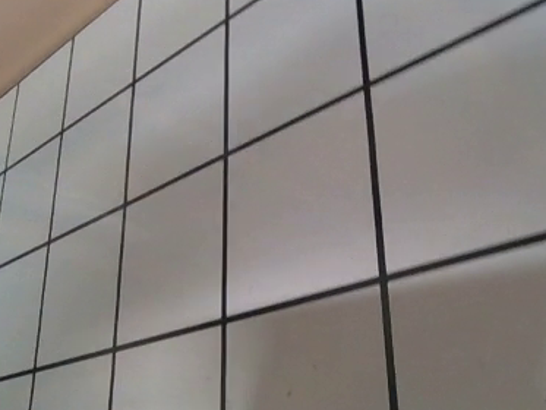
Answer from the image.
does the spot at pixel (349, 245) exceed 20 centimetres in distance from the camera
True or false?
true

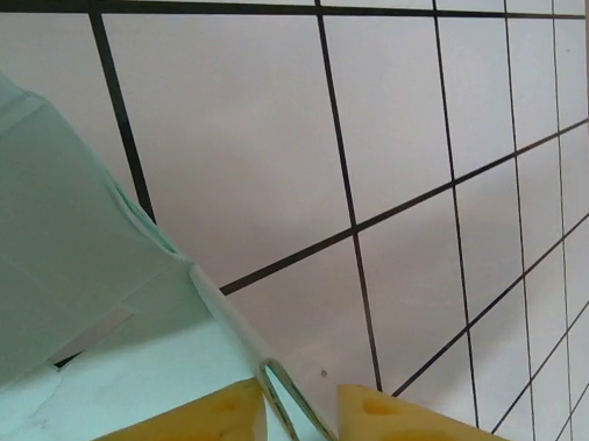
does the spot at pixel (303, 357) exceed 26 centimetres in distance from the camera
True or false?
false

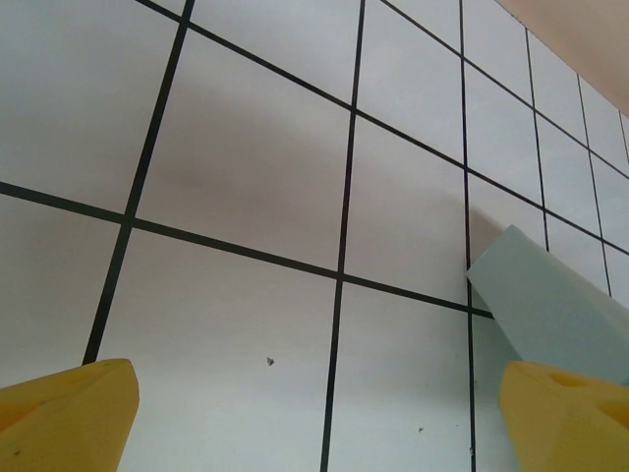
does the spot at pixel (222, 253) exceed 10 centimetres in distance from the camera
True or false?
true

